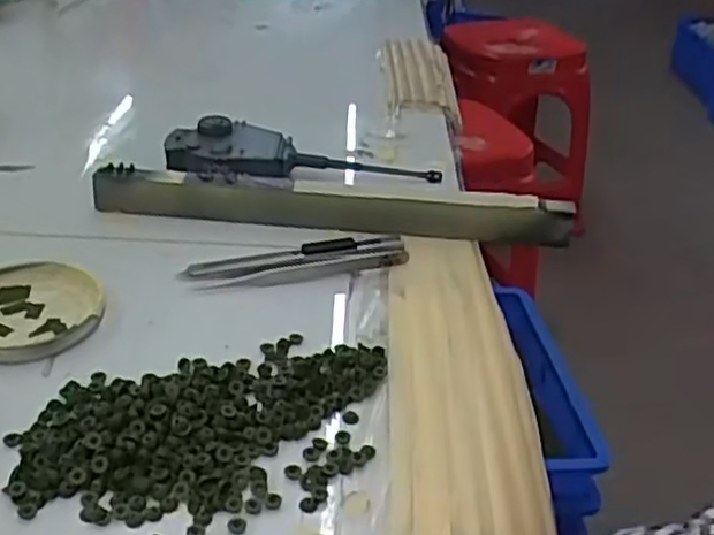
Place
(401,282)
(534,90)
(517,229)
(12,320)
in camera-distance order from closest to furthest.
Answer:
(12,320)
(401,282)
(517,229)
(534,90)

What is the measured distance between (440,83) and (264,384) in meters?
0.479

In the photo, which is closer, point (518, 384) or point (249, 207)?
point (518, 384)

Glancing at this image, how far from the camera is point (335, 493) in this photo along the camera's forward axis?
333 mm

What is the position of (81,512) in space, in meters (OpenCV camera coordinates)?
(-0.107, 0.095, 0.314)

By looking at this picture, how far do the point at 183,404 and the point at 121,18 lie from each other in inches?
34.11

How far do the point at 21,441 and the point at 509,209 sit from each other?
1.000 ft

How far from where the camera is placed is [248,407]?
36.8cm

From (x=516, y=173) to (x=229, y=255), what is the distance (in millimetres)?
1135

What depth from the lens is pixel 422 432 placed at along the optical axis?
1.173ft

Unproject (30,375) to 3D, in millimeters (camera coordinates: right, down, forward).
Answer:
(-155, 52, 384)

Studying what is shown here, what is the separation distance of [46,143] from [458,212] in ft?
2.109

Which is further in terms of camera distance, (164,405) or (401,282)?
(401,282)

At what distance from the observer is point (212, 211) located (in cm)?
52.5

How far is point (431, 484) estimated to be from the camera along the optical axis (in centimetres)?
33.2

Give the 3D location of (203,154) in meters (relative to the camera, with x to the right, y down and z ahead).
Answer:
(-0.102, -0.075, 0.547)

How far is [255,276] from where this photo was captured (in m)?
0.461

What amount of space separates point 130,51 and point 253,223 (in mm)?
713

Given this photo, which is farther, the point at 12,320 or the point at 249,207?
the point at 249,207

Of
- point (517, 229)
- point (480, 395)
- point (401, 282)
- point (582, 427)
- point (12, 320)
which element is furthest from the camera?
point (582, 427)

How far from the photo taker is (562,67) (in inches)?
80.73

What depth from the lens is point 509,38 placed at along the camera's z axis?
2.088 metres

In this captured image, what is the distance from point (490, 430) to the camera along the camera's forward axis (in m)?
0.361
